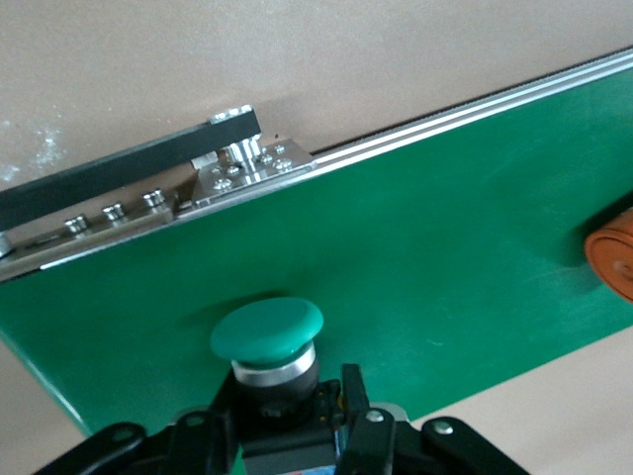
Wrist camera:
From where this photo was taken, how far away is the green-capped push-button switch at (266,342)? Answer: about 12.9 cm
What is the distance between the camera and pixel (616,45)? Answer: about 23.3 cm
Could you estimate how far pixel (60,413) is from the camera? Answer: about 23.3 cm
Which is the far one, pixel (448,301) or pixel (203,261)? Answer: pixel (448,301)
